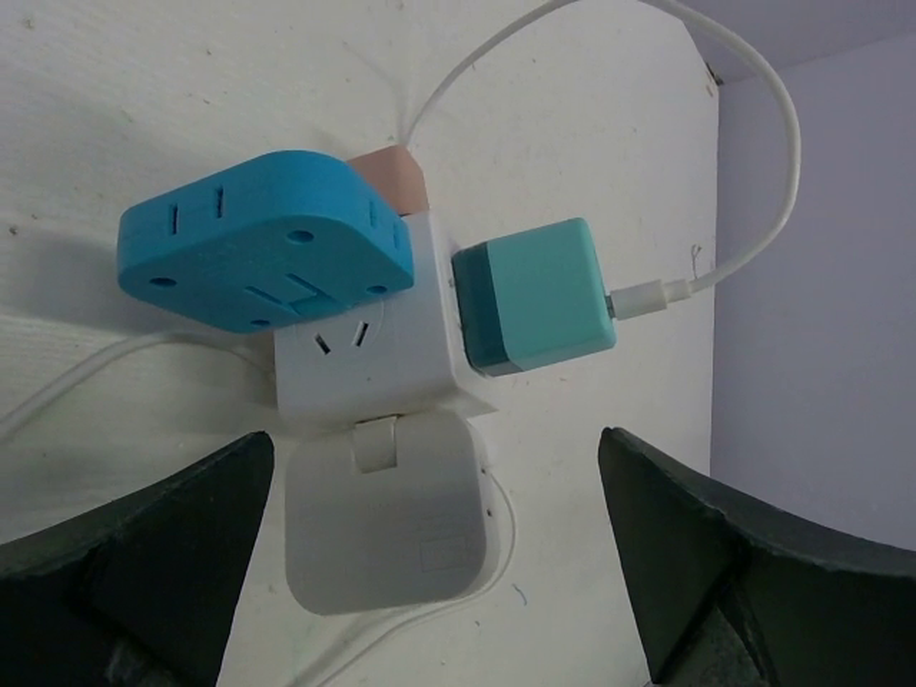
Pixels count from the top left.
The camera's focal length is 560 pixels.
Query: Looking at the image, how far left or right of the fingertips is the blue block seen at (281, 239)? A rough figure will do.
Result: About 0.03 m to the left.
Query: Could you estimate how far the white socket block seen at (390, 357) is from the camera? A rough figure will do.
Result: I'd estimate 0.16 m.
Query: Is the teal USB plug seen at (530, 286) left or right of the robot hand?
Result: Right, that's it.
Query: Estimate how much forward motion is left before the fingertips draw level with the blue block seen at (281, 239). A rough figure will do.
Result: 0.02 m more.
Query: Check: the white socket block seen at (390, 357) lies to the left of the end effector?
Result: yes
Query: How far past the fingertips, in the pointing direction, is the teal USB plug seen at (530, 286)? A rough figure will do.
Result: About 0.05 m along the axis.
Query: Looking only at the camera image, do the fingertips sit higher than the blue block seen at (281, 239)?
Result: No.
